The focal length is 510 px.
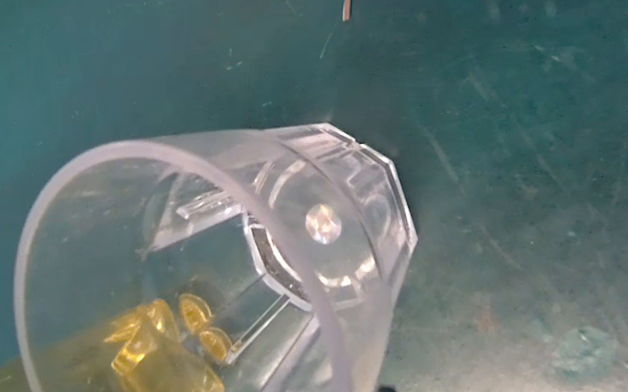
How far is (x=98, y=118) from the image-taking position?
0.22m

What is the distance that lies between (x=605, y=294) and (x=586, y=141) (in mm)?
43

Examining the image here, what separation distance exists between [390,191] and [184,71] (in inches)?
3.60

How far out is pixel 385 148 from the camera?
0.17 metres

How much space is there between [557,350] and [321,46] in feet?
0.39

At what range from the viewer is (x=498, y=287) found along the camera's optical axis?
166mm

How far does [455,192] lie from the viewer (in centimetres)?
16.4

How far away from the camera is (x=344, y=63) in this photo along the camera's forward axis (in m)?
0.17

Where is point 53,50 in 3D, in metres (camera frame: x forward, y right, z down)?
(0.222, -0.116, -0.062)

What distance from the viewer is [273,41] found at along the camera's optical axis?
0.18 metres

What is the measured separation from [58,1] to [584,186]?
0.21 m

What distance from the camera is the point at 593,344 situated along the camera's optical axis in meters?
0.16

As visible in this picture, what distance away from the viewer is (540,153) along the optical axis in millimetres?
151

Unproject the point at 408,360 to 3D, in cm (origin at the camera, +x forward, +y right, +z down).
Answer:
(18.6, 3.3, 5.2)

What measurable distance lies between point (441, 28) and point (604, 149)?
57mm

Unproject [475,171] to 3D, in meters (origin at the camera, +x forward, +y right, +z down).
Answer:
(0.160, 0.051, -0.008)

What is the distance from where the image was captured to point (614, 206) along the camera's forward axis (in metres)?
0.15
